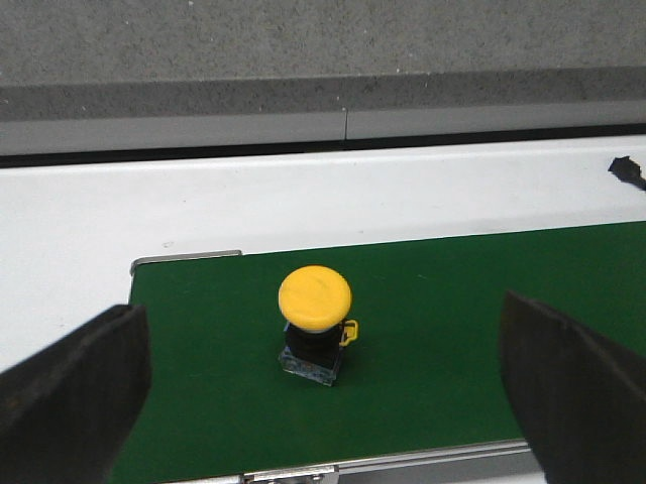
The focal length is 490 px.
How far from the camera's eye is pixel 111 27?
524 mm

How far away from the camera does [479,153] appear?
54.6 cm

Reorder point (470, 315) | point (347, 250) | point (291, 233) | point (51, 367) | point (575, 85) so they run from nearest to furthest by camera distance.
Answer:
1. point (51, 367)
2. point (470, 315)
3. point (347, 250)
4. point (291, 233)
5. point (575, 85)

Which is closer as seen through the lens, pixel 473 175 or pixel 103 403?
pixel 103 403

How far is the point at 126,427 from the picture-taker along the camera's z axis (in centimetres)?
8.5

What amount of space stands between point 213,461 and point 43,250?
28.4 cm

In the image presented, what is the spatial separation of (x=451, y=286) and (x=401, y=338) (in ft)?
0.185

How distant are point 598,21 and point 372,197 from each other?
321mm

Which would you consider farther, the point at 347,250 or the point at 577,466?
the point at 347,250

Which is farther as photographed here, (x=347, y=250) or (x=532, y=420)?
(x=347, y=250)

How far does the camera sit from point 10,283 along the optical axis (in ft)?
1.398

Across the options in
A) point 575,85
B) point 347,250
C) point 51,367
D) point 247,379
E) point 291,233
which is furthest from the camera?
point 575,85

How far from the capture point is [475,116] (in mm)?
538

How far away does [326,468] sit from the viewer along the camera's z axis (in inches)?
10.59

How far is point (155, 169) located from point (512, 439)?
0.411 m

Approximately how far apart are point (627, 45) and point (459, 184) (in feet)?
0.730

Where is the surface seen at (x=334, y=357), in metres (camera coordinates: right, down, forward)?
(0.006, 0.079, 0.283)

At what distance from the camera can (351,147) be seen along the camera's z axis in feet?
1.824

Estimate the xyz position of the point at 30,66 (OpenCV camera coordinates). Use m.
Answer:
(-0.279, -0.146, 0.475)

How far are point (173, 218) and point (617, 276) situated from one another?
1.236 ft

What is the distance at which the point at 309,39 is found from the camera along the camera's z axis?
51.6 cm

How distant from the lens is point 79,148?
52.4cm

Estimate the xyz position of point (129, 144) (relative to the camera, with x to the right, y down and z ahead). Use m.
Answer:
(-0.205, -0.079, 0.525)
